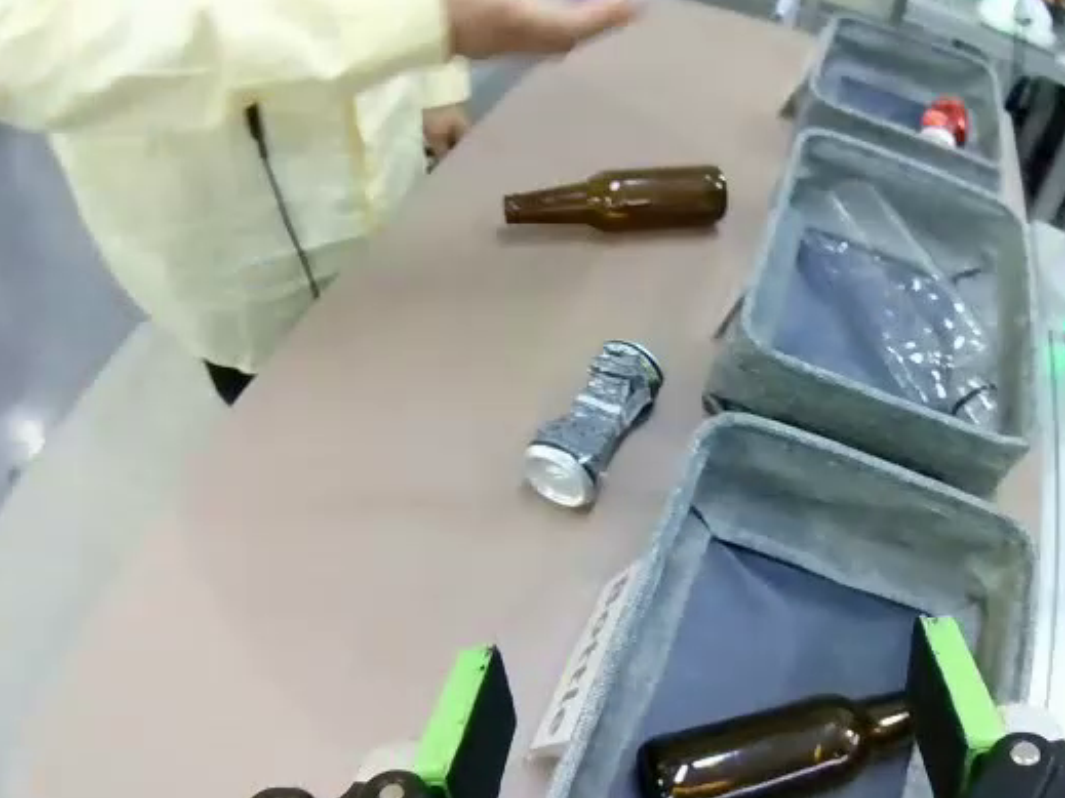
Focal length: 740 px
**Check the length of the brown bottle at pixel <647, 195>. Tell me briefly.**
Measured end to end, the brown bottle at pixel <647, 195> is approximately 189 mm.

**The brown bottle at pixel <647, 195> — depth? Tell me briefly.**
The camera is separated from the brown bottle at pixel <647, 195> by 597 mm.

